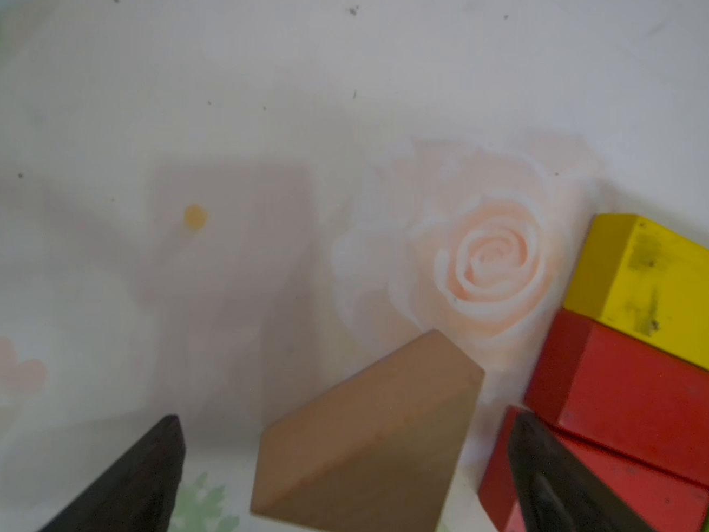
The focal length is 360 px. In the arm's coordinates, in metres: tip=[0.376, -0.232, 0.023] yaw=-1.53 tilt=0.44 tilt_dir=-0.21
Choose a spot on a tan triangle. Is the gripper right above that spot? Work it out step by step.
Tan triangle: at (356, 460)
Where the gripper would land: (351, 438)
Error right in the picture ≈ 0.000 m
Error up in the picture ≈ 0.003 m
Picture right, in the arm's axes = (cos(yaw), sin(yaw)) = (cos(-1.53), sin(-1.53)) = (0.041, -0.999)
Picture up, in the arm's axes = (-sin(yaw), cos(yaw)) = (0.999, 0.041)
Move = error right * picture right + error up * picture up = 0.000 * (0.041, -0.999) + 0.003 * (0.999, 0.041) = (0.003, 0.000) m
Target = tip + move = (0.376, -0.232) + (0.003, 0.000) = (0.379, -0.232) m
Length of the move = sqrt(0.003^2 + 0.000^2) = 0.003 m
Lined up (within 0.02 m)? 0.003 < 0.02, so yes
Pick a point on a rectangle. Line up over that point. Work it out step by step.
Rectangle: at (652, 284)
Where the gripper would land: (351, 438)
Error right in the picture ≈ 0.087 m
Error up in the picture ≈ 0.036 m
Picture right, in the arm's axes = (cos(yaw), sin(yaw)) = (cos(-1.53), sin(-1.53)) = (0.041, -0.999)
Picture up, in the arm's axes = (-sin(yaw), cos(yaw)) = (0.999, 0.041)
Move = error right * picture right + error up * picture up = 0.087 * (0.041, -0.999) + 0.036 * (0.999, 0.041) = (0.040, -0.085) m
Target = tip + move = (0.376, -0.232) + (0.040, -0.085) = (0.416, -0.317) m
Length of the move = sqrt(0.040^2 + (-0.085)^2) = 0.094 m
Lined up before the move (within 0.02 m)? 0.094 >= 0.02, so no
